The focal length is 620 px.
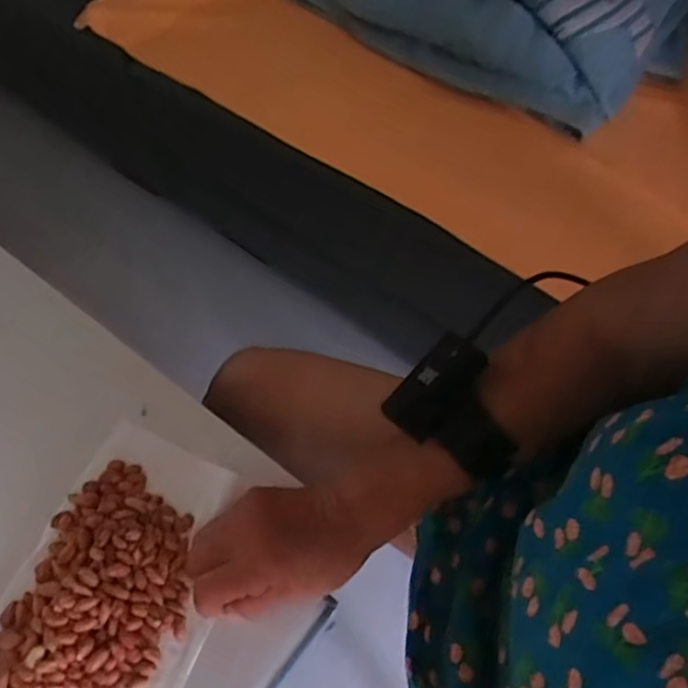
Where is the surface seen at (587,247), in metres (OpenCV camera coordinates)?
(0.336, -0.134, 0.880)

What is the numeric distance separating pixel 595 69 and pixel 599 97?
50 mm

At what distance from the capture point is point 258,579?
1.266 ft

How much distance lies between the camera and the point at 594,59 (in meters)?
0.810

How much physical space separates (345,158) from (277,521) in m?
0.662

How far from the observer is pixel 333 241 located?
868 millimetres

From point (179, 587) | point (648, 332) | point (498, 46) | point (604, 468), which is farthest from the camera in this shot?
point (498, 46)

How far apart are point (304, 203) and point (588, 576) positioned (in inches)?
26.06

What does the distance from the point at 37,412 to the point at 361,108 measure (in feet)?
1.975

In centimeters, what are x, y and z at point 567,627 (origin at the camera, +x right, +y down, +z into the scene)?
(10.6, 13.6, 30.5)

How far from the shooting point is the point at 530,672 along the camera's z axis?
1.092 ft

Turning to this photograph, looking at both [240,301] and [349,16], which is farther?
[240,301]

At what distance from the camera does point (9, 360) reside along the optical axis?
19.33 inches

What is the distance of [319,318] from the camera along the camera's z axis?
3.815 feet

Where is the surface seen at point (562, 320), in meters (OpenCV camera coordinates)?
(0.139, -0.015, 0.406)

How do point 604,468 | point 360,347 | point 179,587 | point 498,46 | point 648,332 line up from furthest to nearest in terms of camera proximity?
point 360,347 → point 498,46 → point 179,587 → point 648,332 → point 604,468

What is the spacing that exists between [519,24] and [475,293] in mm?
352

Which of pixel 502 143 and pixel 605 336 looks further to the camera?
pixel 502 143

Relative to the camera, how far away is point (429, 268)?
0.790 meters

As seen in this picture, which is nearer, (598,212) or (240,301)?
(598,212)

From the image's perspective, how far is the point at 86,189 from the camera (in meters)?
1.163

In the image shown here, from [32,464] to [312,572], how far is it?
0.791 feet

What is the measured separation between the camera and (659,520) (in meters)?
0.263
